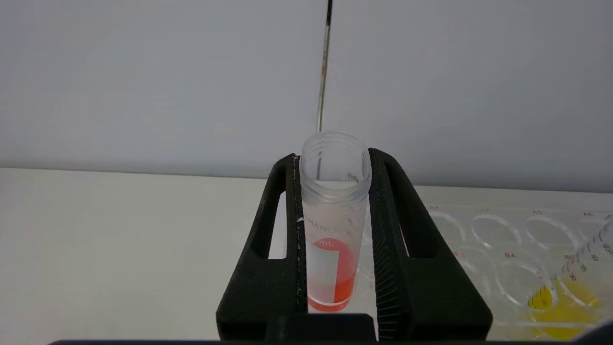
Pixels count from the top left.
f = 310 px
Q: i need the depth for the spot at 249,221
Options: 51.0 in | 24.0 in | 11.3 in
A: 11.3 in
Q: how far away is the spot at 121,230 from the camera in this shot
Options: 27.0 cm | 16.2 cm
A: 27.0 cm
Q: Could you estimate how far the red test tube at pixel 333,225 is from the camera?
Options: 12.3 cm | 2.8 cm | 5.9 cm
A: 12.3 cm
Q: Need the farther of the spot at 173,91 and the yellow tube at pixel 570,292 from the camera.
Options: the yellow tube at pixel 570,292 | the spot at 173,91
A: the spot at 173,91
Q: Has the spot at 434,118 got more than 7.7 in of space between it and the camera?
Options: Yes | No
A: Yes
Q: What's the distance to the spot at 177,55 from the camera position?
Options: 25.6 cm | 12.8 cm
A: 25.6 cm
